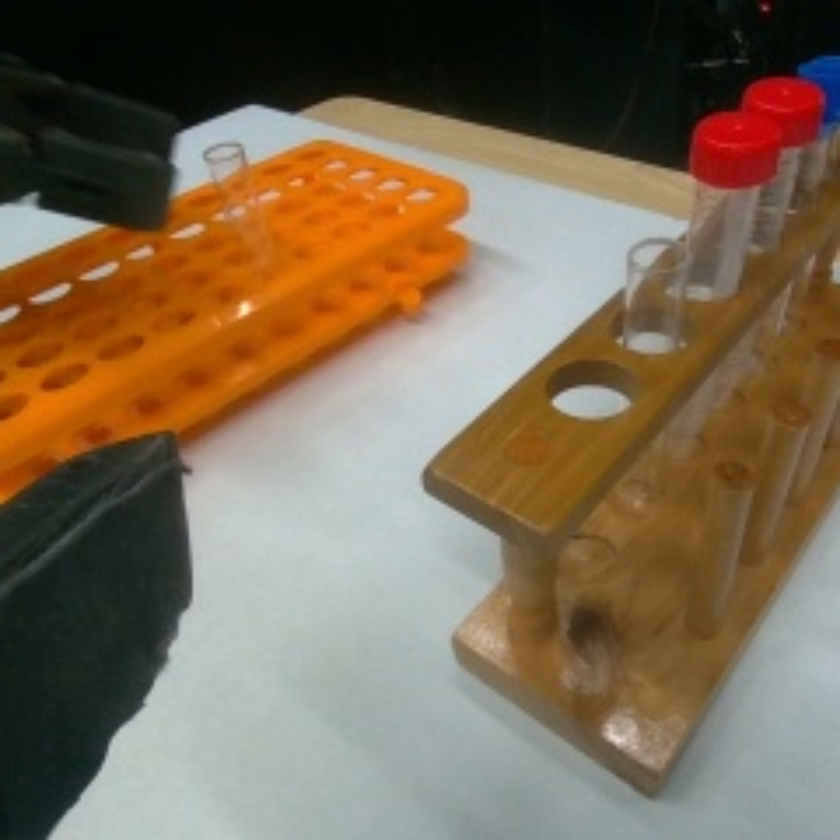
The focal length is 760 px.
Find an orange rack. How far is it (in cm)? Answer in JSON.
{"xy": [110, 341], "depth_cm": 29.1}
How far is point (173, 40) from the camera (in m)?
1.20
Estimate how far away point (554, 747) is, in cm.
20.7
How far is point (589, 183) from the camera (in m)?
0.52
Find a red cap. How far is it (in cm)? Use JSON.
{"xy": [733, 138], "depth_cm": 18.1}
